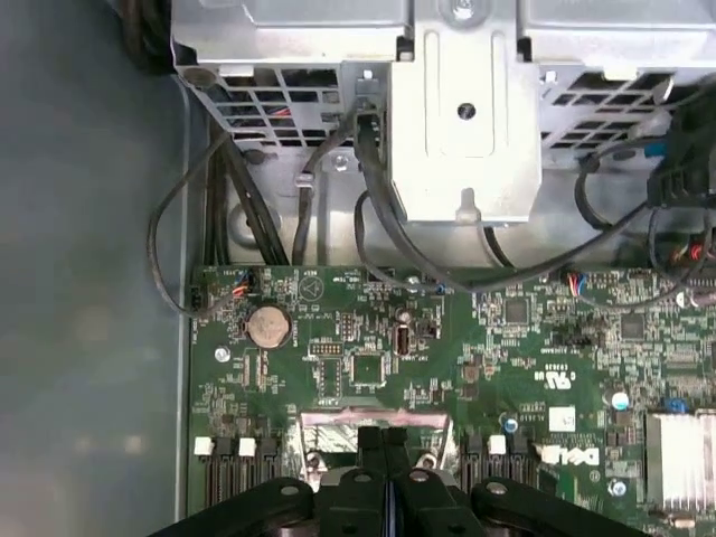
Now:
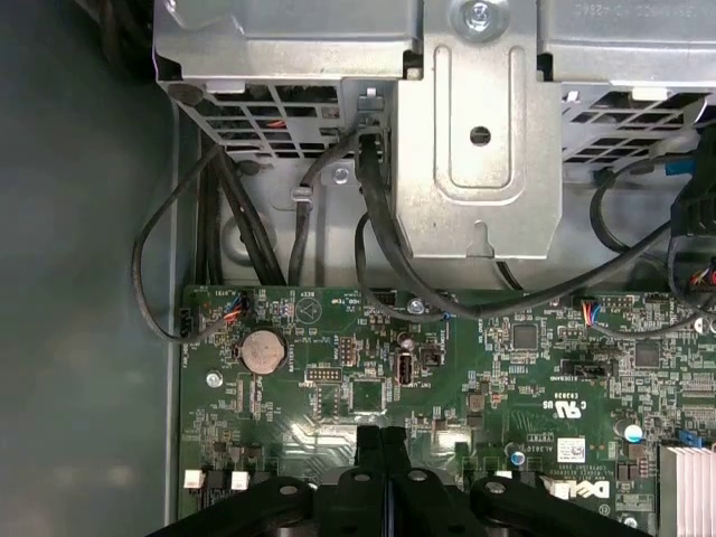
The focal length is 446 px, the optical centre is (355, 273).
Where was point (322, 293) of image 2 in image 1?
[324, 272]
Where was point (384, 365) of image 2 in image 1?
[383, 339]
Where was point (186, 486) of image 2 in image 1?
[196, 453]
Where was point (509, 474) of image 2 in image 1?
[503, 441]
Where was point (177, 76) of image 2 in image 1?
[192, 61]
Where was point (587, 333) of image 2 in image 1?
[575, 308]
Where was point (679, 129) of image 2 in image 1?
[652, 111]
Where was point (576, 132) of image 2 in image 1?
[558, 115]
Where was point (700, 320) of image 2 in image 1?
[682, 294]
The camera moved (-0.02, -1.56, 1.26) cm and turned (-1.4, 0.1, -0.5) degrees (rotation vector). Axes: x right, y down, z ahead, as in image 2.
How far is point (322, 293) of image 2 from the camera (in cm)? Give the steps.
Same point in image 1: (324, 272)
Lens distortion: small
With the camera's turn undone = (324, 272) rotated by (1.4, -0.1, 0.5) degrees = (323, 261)
Disparity in y = 261 - 293 = -32 px
Pixels from centre = 261 - 273 = -12 px
Depth = (focal length * move down - pixels from centre * move ahead) / disparity = (446 * (-1.56) - (-12) * 1.26) / (-32) = (-695.76 - (-15.12)) / (-32) = -680.64 / (-32) = 21.3 cm
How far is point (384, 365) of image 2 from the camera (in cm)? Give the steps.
Same point in image 1: (383, 339)
Lens distortion: small
With the camera's turn undone = (383, 339) rotated by (1.4, -0.1, 0.5) degrees = (382, 328)
Disparity in y = 328 - 365 = -37 px
Pixels from centre = 328 - 273 = 55 px
Depth = (focal length * move down - pixels from centre * move ahead) / disparity = (446 * (-1.56) - 55 * 1.26) / (-37) = (-695.76 - 69.3) / (-37) = -765.06 / (-37) = 20.7 cm
